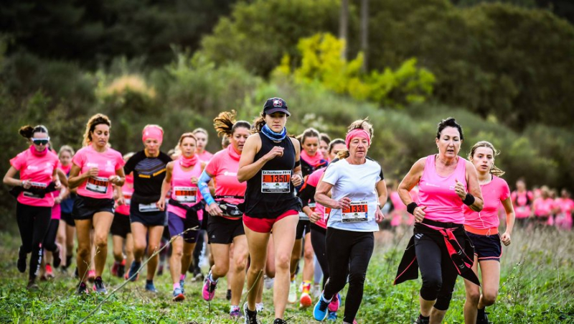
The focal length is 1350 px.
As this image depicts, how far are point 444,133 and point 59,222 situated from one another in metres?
12.9

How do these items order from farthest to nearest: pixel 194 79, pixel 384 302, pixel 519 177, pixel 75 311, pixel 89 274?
pixel 519 177 → pixel 194 79 → pixel 89 274 → pixel 384 302 → pixel 75 311

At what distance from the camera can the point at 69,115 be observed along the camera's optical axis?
45250mm

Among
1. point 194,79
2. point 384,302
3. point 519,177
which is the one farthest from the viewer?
point 519,177

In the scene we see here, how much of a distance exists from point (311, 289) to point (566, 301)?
5622 millimetres

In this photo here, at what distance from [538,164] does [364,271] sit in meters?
55.5

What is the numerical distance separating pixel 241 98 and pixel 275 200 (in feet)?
139

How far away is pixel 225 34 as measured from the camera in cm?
7700

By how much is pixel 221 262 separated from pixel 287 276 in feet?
9.56

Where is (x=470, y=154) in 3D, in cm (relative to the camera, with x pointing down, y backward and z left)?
(-9, -1631, -222)

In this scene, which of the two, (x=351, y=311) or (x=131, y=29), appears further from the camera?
(x=131, y=29)

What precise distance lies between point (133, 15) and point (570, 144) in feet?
88.0

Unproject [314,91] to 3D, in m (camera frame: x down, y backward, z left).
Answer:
(-3.17, -60.69, -1.24)

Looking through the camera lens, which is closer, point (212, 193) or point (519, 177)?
point (212, 193)

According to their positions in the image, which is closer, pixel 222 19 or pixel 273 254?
pixel 273 254

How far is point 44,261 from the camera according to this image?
76.3ft

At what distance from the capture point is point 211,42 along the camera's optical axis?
247 ft

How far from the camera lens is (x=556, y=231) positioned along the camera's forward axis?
25.5 metres

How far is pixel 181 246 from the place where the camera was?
66.3 ft

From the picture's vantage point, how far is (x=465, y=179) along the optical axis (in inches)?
567

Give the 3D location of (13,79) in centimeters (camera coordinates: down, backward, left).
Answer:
(-272, -4441, 902)

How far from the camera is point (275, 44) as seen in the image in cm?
7469

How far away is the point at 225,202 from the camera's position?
663 inches
